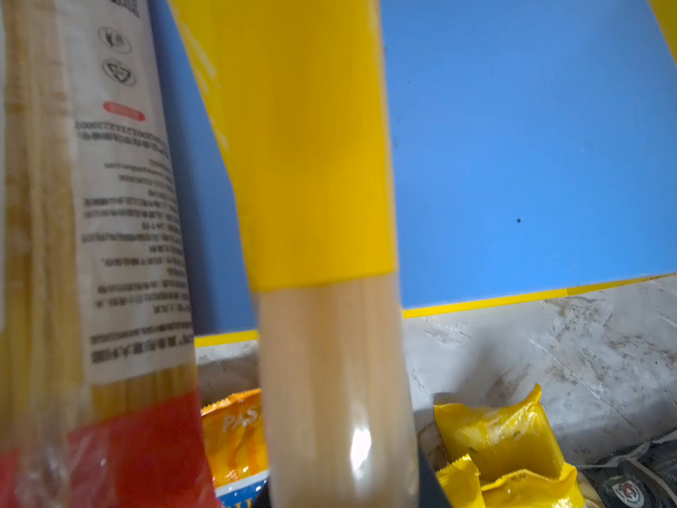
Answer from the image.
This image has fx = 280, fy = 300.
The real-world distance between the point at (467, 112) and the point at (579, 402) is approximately 283 millimetres.
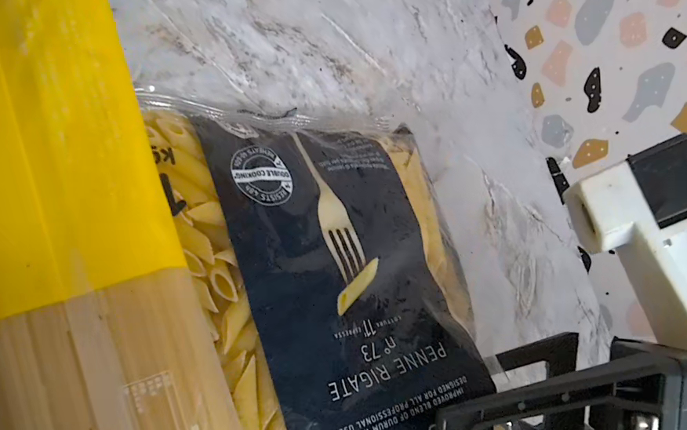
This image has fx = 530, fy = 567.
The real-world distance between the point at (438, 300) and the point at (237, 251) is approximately 115 millimetres.
